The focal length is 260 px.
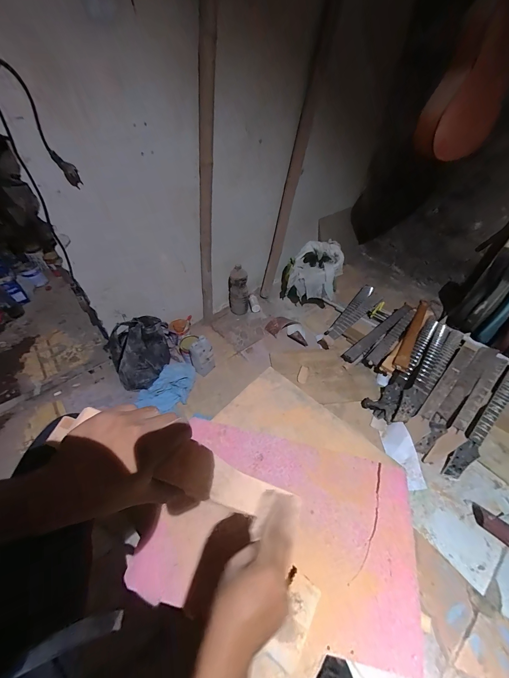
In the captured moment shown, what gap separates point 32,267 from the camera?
172.3cm

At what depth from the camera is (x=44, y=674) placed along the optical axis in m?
0.31

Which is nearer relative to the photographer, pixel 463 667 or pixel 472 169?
pixel 463 667

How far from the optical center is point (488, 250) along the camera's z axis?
1458 millimetres

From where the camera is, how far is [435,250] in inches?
65.10

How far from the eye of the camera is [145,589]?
476mm

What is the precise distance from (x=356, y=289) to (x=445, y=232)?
59.9 cm

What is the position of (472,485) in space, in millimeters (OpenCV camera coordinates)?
(798, 534, 967)

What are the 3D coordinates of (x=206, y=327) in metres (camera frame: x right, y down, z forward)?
(-0.279, -0.069, 1.535)

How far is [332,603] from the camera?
0.47m

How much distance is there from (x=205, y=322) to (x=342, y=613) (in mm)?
1342

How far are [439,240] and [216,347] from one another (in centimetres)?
149.7

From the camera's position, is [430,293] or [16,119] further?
[430,293]

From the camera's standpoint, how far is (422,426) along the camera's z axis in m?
1.07

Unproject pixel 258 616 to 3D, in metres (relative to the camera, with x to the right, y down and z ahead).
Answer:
(0.005, 0.295, 0.281)

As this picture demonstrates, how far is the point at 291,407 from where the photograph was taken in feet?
2.45

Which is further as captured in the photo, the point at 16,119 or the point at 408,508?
the point at 16,119

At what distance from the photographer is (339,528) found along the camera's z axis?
1.790 feet

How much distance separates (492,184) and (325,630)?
1865 millimetres

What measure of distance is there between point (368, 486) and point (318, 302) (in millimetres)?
1209

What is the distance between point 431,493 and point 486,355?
72.0 cm

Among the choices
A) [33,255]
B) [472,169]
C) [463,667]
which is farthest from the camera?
[33,255]

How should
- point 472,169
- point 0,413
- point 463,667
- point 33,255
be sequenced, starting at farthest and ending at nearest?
point 33,255
point 472,169
point 0,413
point 463,667
